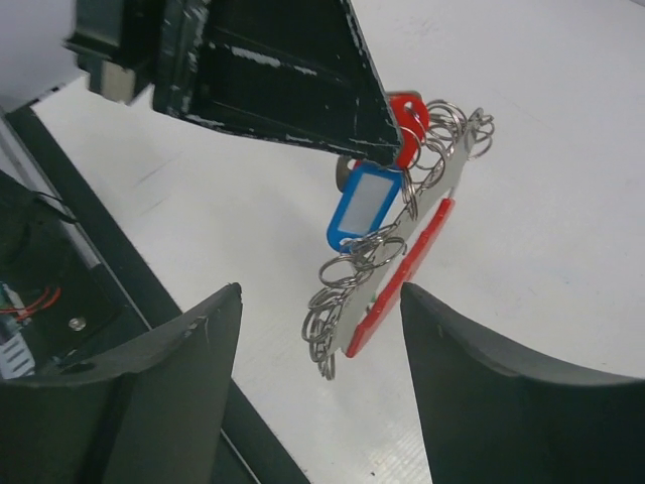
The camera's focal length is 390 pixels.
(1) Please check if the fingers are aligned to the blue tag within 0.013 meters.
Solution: no
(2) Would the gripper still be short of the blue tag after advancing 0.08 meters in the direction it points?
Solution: no
